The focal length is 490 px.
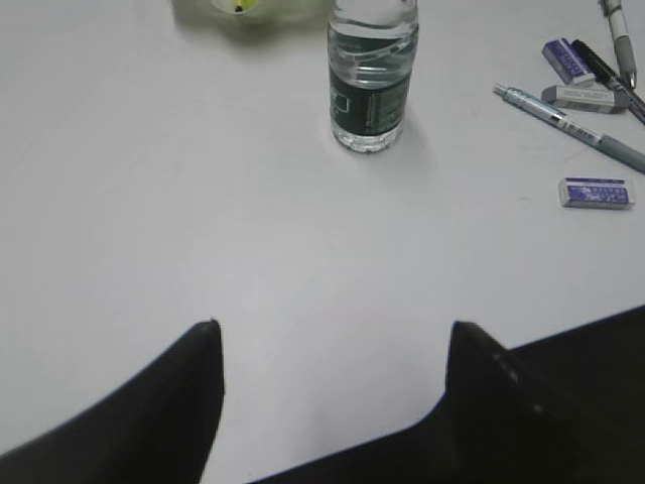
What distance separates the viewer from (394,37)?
298 millimetres

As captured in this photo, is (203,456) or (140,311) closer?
(203,456)

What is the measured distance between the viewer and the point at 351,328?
0.337 meters

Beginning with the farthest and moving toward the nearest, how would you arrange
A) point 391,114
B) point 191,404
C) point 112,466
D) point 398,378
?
point 391,114, point 398,378, point 191,404, point 112,466

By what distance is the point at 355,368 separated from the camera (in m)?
0.325

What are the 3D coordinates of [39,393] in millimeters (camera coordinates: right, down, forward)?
(-183, 111, 324)

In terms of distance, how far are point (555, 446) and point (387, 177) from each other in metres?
0.328

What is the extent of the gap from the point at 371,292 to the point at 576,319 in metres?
0.138

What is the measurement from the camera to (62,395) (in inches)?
12.69

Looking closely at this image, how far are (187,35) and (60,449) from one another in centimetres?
45.8

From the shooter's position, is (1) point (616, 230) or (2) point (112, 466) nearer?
(2) point (112, 466)

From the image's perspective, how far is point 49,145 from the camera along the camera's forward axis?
414mm

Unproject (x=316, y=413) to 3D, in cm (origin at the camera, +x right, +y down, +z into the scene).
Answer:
(-0.4, 12.0, 31.3)

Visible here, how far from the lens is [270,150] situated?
15.97 inches

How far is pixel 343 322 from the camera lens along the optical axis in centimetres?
33.9

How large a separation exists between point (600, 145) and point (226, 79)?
314 millimetres

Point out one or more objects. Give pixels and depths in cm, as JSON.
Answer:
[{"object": "bottle", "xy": [372, 86], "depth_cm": 32.9}]

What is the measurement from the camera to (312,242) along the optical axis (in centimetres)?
36.7
